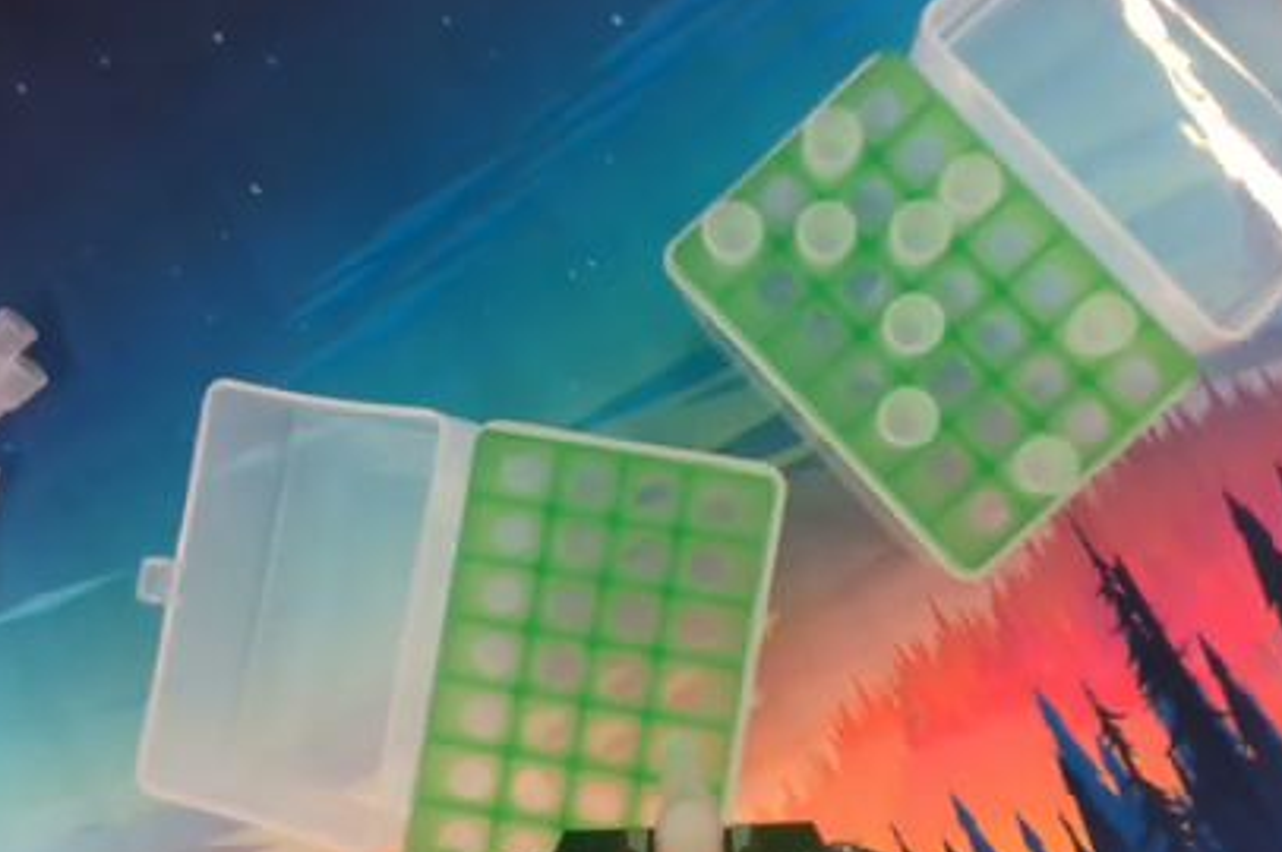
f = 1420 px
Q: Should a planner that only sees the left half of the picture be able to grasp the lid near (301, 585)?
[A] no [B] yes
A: [B]
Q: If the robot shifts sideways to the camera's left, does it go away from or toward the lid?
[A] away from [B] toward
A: [B]
